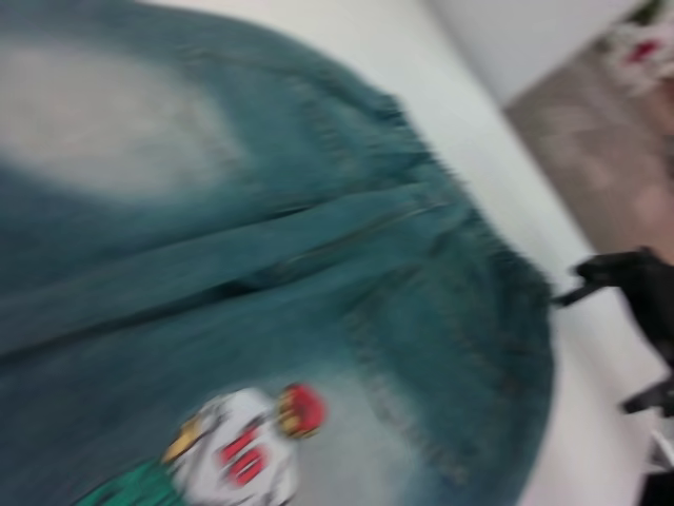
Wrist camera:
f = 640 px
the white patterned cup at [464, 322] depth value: white patterned cup not found
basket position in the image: not in the image
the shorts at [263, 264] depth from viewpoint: 0.319 meters
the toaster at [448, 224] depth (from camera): not in view
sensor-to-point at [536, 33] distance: 0.830 meters
